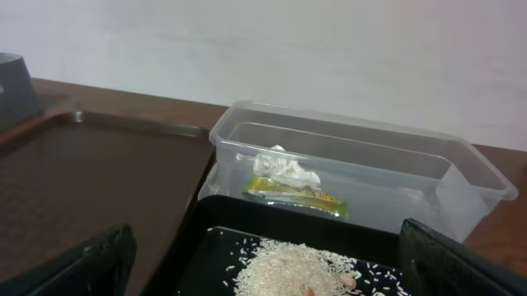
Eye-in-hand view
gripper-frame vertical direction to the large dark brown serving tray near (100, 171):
Down.
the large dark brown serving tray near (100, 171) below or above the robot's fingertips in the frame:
Above.
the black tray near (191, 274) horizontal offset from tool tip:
Left 0.07 m.
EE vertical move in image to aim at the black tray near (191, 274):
Down.
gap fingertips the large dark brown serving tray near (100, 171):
0.36 m.
